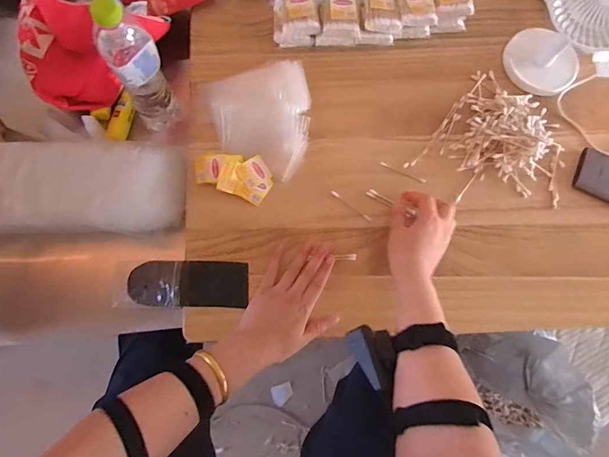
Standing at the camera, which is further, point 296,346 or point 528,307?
point 528,307

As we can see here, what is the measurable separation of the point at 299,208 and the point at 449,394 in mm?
311

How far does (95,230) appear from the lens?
578 millimetres

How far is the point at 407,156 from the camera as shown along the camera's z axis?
60.2 centimetres

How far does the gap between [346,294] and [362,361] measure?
13.0cm

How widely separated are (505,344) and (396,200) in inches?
23.41

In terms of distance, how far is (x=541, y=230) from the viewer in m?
0.590

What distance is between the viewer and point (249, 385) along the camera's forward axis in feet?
3.258

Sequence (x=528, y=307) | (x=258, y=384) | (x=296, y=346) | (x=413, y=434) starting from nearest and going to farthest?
1. (x=413, y=434)
2. (x=296, y=346)
3. (x=528, y=307)
4. (x=258, y=384)

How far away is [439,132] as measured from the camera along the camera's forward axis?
613 mm

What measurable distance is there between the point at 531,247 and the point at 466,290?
0.381 ft

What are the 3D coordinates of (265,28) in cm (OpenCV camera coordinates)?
(-6.3, -31.9, 63.7)

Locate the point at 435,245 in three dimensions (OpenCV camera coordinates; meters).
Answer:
(0.166, 0.022, 0.514)

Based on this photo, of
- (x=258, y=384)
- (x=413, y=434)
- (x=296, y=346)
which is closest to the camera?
(x=413, y=434)

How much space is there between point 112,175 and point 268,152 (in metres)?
0.227

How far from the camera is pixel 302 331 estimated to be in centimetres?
51.4

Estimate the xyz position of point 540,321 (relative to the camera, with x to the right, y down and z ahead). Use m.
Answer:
(0.326, 0.129, 0.568)

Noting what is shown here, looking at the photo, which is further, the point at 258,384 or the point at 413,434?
the point at 258,384

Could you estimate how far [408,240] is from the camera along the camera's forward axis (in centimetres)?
50.0

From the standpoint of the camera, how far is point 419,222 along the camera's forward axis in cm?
50.8

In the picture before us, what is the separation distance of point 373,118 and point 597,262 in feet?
1.246

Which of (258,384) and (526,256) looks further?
(258,384)

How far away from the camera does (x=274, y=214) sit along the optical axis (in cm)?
57.9
